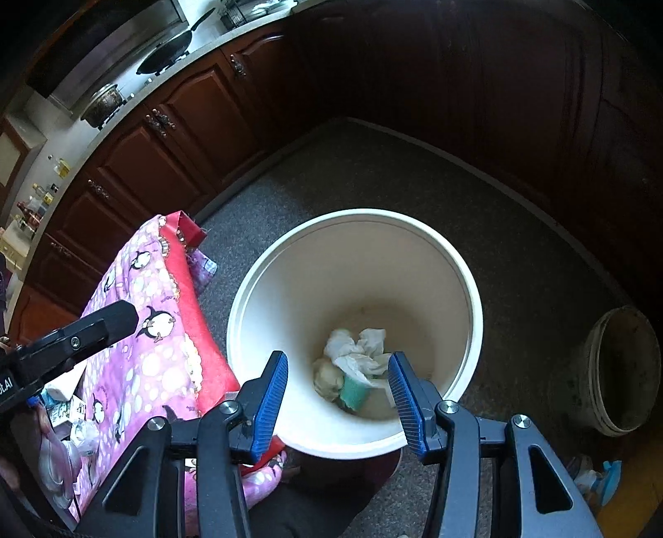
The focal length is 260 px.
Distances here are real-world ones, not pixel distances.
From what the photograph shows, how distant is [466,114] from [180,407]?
38.07 inches

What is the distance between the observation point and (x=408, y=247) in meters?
0.295

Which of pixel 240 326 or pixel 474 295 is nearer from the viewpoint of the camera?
pixel 474 295

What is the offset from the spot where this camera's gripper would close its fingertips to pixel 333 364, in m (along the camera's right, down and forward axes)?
(-0.002, 0.077, 0.281)

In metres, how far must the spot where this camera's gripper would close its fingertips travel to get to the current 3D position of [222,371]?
0.127

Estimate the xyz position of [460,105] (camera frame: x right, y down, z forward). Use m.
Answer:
(0.410, -0.615, 0.587)

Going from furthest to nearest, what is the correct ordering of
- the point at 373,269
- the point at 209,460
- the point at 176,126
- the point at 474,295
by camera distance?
the point at 176,126 → the point at 373,269 → the point at 474,295 → the point at 209,460

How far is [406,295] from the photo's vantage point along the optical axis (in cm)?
37.6

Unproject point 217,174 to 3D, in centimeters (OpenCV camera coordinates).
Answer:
(-59.3, -61.7, 110.6)

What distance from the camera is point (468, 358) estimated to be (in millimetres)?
207

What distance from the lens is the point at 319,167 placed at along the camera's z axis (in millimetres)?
1115

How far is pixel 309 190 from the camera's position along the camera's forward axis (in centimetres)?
106.2

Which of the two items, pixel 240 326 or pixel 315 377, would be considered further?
pixel 315 377

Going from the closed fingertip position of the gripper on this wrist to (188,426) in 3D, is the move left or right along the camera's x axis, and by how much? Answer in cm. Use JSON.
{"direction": "left", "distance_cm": 5.2}

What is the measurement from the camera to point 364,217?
0.296 m

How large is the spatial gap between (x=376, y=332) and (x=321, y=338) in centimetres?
10.2

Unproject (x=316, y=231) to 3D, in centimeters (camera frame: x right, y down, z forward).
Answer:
(-2.2, -8.0, 31.6)

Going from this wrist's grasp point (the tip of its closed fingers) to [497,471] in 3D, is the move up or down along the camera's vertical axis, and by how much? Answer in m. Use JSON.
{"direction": "down", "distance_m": 0.025}

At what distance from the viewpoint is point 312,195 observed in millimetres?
1042

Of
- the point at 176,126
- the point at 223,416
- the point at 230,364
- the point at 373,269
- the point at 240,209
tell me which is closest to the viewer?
the point at 223,416

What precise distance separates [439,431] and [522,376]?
649mm

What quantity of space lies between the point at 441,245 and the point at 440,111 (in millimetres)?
778

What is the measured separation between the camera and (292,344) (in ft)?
1.301

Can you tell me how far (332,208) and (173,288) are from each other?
80.6 centimetres

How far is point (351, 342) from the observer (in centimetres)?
42.8

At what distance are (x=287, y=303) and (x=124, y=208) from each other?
116.6 centimetres

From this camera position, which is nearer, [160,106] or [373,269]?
[373,269]
